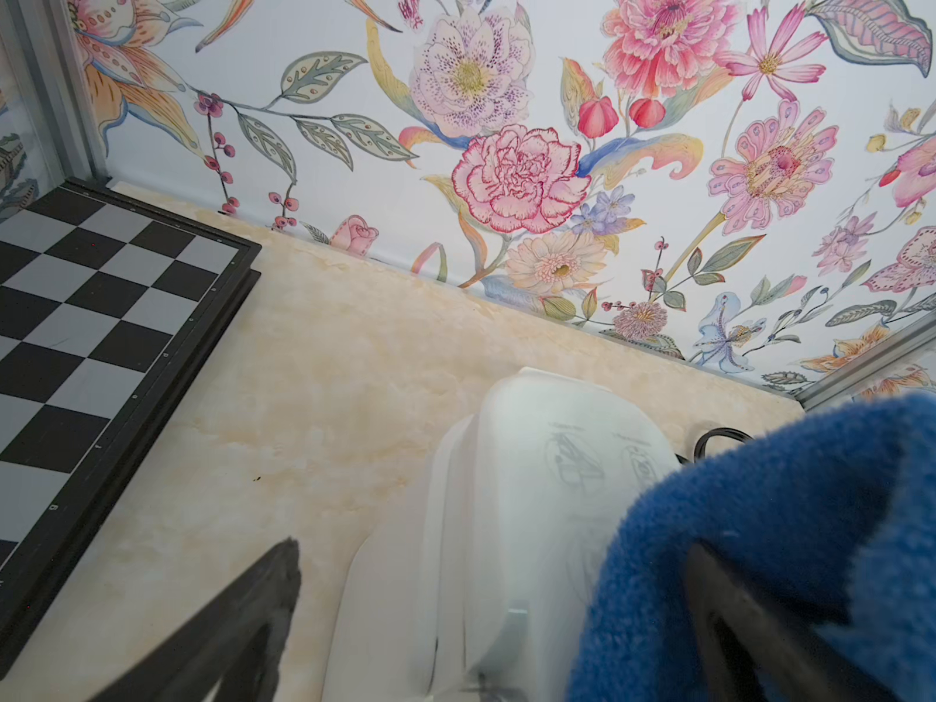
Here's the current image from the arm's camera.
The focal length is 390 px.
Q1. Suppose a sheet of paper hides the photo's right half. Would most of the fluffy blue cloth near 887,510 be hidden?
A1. Yes.

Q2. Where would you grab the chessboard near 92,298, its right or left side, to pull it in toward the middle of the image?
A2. Right.

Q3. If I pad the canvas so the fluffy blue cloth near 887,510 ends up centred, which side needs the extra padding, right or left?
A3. Right.

